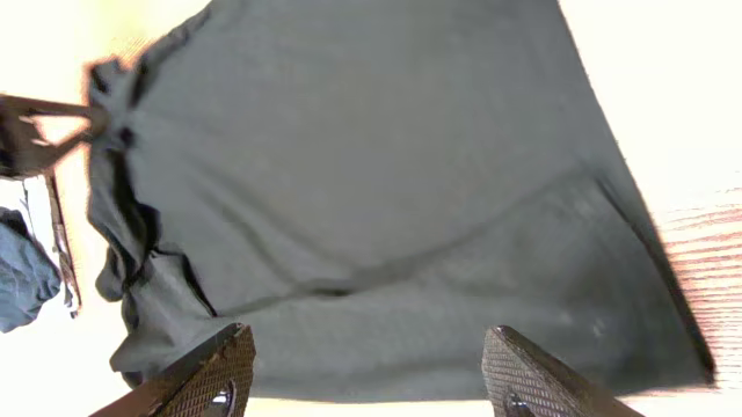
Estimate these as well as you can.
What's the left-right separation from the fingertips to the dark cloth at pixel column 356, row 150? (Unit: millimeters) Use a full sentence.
Seen from the wrist camera, the dark cloth at pixel column 356, row 150 is offset from the fingertips by 9 millimeters to the left.

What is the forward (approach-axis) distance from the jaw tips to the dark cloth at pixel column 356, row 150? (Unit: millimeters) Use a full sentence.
Along the tool axis, the dark cloth at pixel column 356, row 150 sits beyond the tool tip by 194 millimeters.

